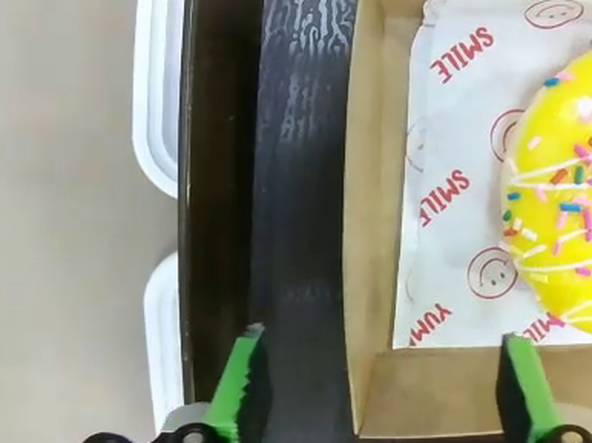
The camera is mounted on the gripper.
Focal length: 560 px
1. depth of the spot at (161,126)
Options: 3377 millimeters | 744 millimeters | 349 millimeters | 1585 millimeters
349 millimeters
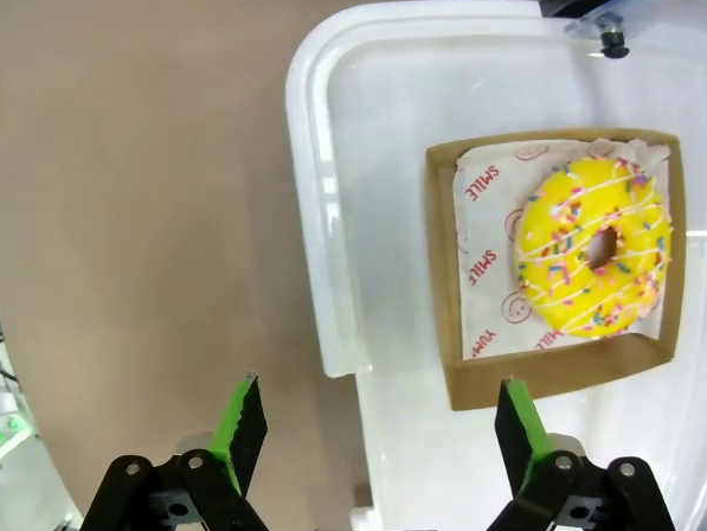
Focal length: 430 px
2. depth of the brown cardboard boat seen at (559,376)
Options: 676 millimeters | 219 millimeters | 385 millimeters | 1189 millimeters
219 millimeters
